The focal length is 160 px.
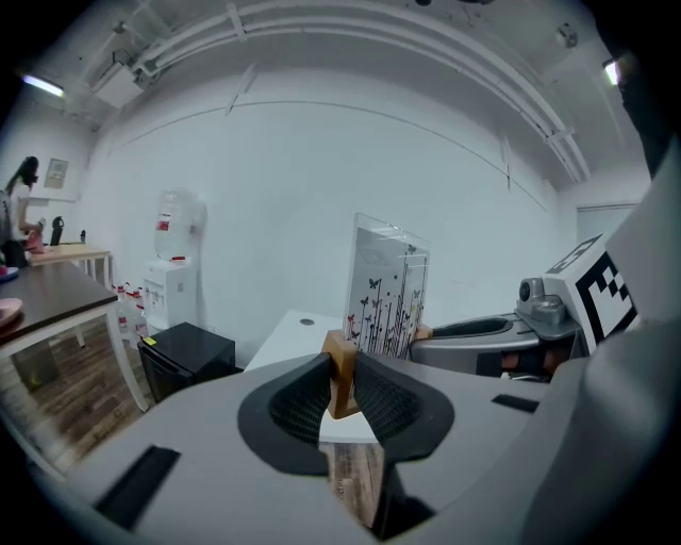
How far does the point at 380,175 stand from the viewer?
36.16 inches

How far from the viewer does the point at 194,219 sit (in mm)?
851

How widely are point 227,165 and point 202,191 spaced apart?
0.260 m

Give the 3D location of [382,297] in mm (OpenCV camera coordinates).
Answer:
(31, 18, 115)

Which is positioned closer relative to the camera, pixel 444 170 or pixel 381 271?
pixel 381 271

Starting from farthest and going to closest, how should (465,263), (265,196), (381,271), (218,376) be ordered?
1. (465,263)
2. (265,196)
3. (218,376)
4. (381,271)

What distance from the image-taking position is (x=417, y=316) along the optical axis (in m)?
0.127

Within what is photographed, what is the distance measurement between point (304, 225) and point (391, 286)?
91.6 centimetres

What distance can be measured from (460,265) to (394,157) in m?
0.893

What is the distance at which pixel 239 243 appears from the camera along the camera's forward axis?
94.3cm

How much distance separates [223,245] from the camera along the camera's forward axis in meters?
0.939

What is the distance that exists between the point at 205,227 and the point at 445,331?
53.52 inches

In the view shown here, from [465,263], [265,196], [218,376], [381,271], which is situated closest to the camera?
[381,271]

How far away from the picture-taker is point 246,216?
3.024ft

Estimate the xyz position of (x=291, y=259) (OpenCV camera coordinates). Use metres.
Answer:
(-0.303, -0.087, 0.968)

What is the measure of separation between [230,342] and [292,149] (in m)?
1.262

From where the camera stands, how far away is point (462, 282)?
1032 mm

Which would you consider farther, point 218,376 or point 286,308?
point 286,308

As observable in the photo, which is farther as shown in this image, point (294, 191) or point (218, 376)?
point (294, 191)

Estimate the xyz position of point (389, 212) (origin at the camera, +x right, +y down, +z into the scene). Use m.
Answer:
(0.315, -0.385, 0.952)

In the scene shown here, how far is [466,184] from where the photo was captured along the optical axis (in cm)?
94.0

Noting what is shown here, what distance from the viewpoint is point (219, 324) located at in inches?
39.62

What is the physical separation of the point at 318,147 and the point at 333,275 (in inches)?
33.07
